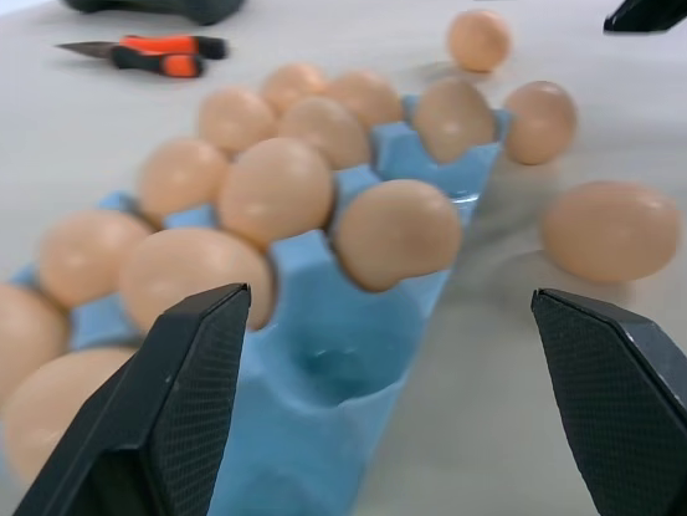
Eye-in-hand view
- Estimate the camera's range to the point near [322, 358].
- 5.6 inches
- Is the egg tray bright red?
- No, the egg tray is blue.
- I need the actual distance from point [593, 437] to point [232, 19], not the on-screen one.
- 18.9 inches
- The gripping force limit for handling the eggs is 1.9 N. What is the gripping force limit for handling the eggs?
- The gripping force limit is 1.9 N.
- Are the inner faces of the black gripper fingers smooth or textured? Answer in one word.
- Textured
- am i right that point [593, 437] is further from camera than point [232, 19]
Reply YES or NO.
- NO
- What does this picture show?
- A black two-fingered gripper is held over a pale surface with brown eggs, some in a blue egg tray and others loose beside it.
- What distance separates the point near [322, 358] from point [200, 399]?
- 2.9 inches
